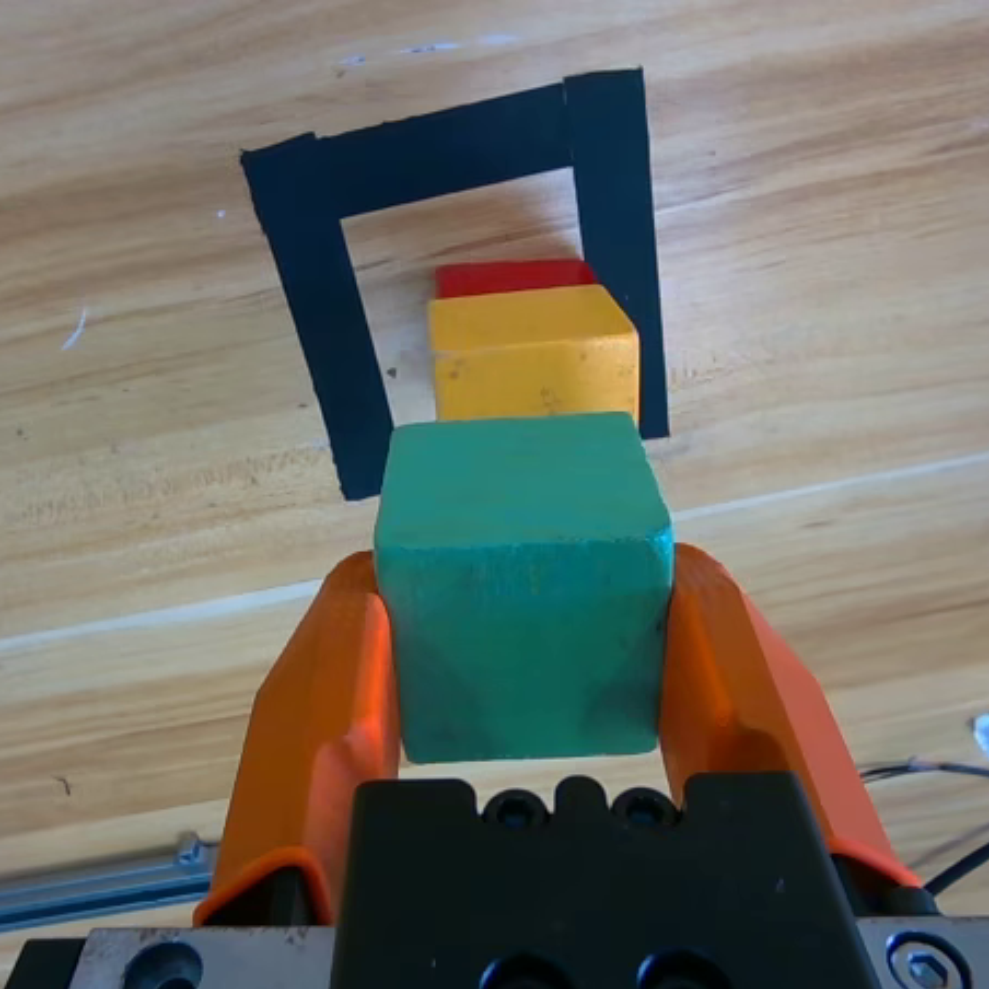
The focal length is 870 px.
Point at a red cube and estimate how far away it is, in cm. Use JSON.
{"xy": [513, 274], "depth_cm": 22.7}
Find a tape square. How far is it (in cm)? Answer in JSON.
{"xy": [300, 283], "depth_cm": 23.4}
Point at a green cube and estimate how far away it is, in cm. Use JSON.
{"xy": [521, 578], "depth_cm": 12.5}
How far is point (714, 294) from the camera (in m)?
0.241
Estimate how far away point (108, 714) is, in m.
0.311
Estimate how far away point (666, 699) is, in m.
0.133
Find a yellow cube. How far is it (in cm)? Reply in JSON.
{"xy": [532, 353], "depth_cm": 16.5}
